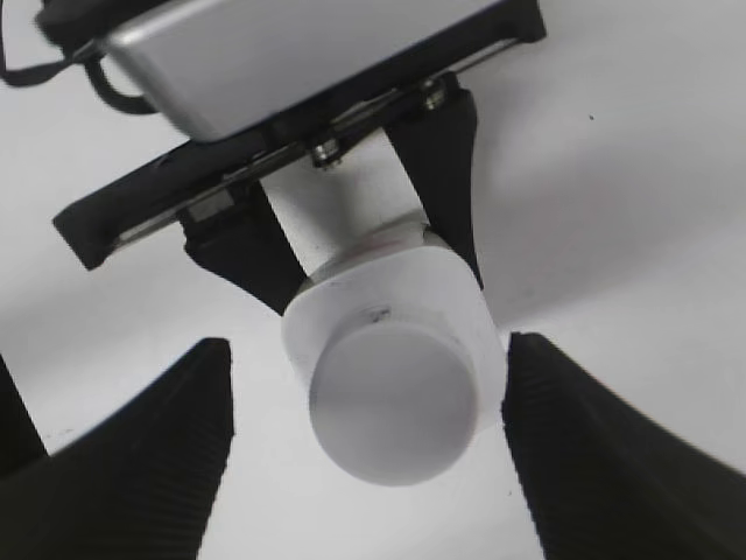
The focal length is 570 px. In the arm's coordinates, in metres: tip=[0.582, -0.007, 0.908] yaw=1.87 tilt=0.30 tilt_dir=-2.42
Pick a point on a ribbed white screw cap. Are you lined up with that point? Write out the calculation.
Ribbed white screw cap: pixel (392, 403)
Going straight down, the gripper lands at: (373, 368)
Offset right in the picture ≈ 0.005 m
Offset up in the picture ≈ -0.008 m
Picture right, in the arm's axes = (cos(yaw), sin(yaw)) = (cos(1.87), sin(1.87)) = (-0.295, 0.956)
Picture up, in the arm's axes = (-sin(yaw), cos(yaw)) = (-0.956, -0.295)
Move = offset right × picture right + offset up × picture up = 0.005 × (-0.295, 0.956) + (-0.008) × (-0.956, -0.295) = (0.006, 0.007) m
New position = tip + move = (0.582, -0.007) + (0.006, 0.007) = (0.588, 0.000) m
Length of the move = √(0.006² + 0.007²) = 0.009 m
Lined up (within 0.02 m)? 0.009 < 0.02, so yes
